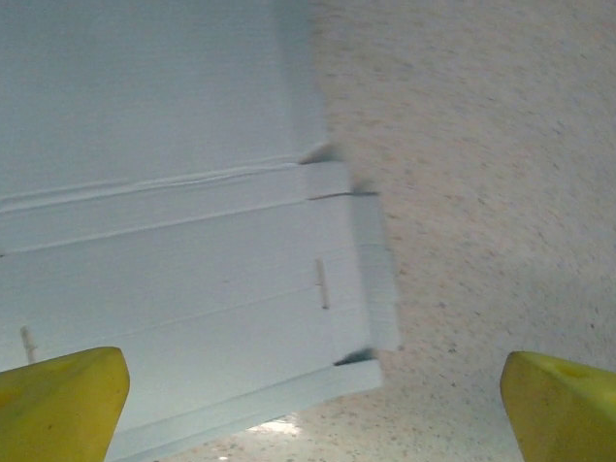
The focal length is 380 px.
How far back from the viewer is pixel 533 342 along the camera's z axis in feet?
1.18

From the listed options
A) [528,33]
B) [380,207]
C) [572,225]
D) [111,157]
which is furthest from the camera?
[572,225]

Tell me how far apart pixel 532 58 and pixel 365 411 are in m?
0.34

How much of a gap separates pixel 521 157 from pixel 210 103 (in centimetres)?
27.5

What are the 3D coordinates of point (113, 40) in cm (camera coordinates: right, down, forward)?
(-12.2, -12.0, 23.6)

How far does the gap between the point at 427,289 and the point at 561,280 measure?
0.15 meters

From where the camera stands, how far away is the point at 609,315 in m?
0.39

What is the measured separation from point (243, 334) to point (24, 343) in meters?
0.14

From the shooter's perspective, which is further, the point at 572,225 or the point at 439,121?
the point at 572,225

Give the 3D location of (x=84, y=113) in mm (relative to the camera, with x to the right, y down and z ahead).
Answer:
(-139, -74, 234)

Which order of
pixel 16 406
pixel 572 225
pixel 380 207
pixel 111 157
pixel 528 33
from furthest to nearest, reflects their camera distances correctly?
pixel 572 225, pixel 528 33, pixel 380 207, pixel 111 157, pixel 16 406

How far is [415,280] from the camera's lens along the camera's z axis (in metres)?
0.31

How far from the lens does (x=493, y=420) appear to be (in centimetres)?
35.0

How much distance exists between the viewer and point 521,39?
333 millimetres

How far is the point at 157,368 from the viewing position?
25.6 centimetres

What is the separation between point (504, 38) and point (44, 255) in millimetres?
394

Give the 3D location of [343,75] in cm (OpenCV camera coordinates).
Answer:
(2.7, -11.7, 28.4)

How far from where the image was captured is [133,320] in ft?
0.82

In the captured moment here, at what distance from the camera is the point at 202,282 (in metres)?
0.26

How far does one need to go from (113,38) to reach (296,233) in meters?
0.17

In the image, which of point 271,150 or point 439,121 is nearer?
point 271,150

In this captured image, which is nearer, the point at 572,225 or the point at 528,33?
the point at 528,33

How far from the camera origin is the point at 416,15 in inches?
11.79
